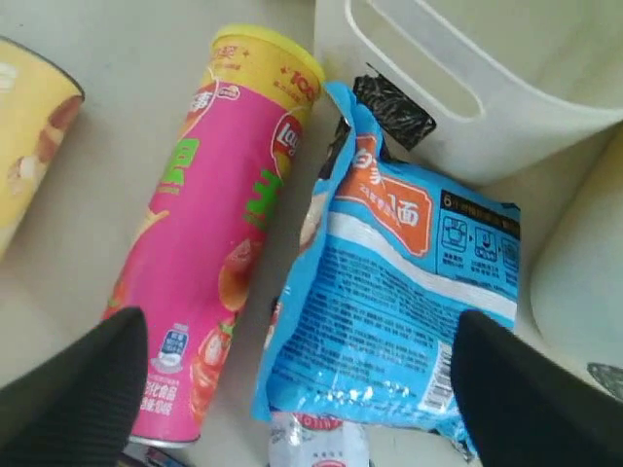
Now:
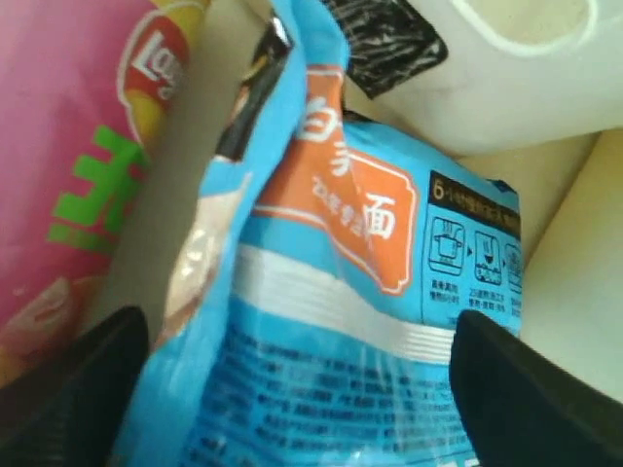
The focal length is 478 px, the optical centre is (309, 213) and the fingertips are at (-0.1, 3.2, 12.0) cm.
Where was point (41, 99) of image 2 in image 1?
[237, 158]
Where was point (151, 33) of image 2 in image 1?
[284, 124]
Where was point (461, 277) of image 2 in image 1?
[465, 253]
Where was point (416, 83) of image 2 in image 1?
[427, 140]
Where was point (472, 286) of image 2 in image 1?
[473, 259]
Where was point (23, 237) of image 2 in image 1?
[234, 218]
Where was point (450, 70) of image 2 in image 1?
[439, 132]
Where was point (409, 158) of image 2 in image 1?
[426, 182]
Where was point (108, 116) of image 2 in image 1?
[266, 164]
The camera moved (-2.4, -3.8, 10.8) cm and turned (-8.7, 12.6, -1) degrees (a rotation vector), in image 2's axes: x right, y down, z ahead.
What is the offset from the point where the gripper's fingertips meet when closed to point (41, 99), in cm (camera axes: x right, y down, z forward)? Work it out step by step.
Same point in image 1: (237, 158)
Lens distortion: small
Without the rotation = (237, 158) rotated by (8.7, -12.6, 1) degrees = (121, 74)
Disparity in x = 121 - 41 = 80 px
Pixels from centre = 121 - 309 = -188 px
Depth = (focal length * move right - pixels from centre * move ahead) / disparity = (478 * (-2.4) - (-188) * 10.8) / 80 = (-1147.2 - (-2030.4)) / 80 = 883.2 / 80 = 11.0 cm
Right of the camera = (x - centre x) * depth / focal length = (41 - 309) * 11.0 / 478 = -6.2 cm
Down from the camera = (y - centre y) * depth / focal length = (99 - 213) * 11.0 / 478 = -2.6 cm
From the fingertips = (right, down, depth) - fingertips = (-6.2, -2.6, 11.0) - (-0.1, 3.2, 12.0) = (-6.1, -5.8, -1.0) cm
Is that point where the fingertips would close? no
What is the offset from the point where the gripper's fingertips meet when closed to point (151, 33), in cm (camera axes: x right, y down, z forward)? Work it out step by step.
Same point in image 1: (284, 124)
Lens distortion: small
Without the rotation = (284, 124) rotated by (8.7, -12.6, 1) degrees = (174, 39)
Disparity in x = 174 - 151 = 23 px
Pixels from centre = 174 - 309 = -135 px
Depth = (focal length * move right - pixels from centre * move ahead) / disparity = (478 * (-2.4) - (-135) * 10.8) / 23 = (-1147.2 - (-1458)) / 23 = 310.8 / 23 = 13.5 cm
Right of the camera = (x - centre x) * depth / focal length = (151 - 309) * 13.5 / 478 = -4.5 cm
Down from the camera = (y - centre y) * depth / focal length = (33 - 213) * 13.5 / 478 = -5.1 cm
From the fingertips = (right, down, depth) - fingertips = (-4.5, -5.1, 13.5) - (-0.1, 3.2, 12.0) = (-4.4, -8.3, 1.5) cm
Is that point where the fingertips would close? no
